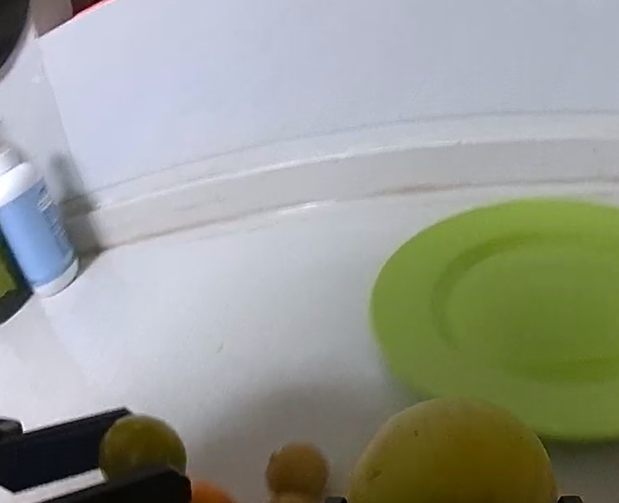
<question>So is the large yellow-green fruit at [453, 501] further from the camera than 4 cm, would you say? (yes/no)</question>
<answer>Yes</answer>
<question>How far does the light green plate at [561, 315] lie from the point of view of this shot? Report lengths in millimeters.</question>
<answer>The light green plate at [561, 315] sits about 258 mm away.</answer>
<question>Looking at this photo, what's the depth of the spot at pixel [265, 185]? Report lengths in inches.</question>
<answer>It's 18.8 in away.</answer>
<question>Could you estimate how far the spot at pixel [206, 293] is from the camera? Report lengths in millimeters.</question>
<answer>The depth is 390 mm.</answer>
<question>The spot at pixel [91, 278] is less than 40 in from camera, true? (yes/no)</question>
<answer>Yes</answer>
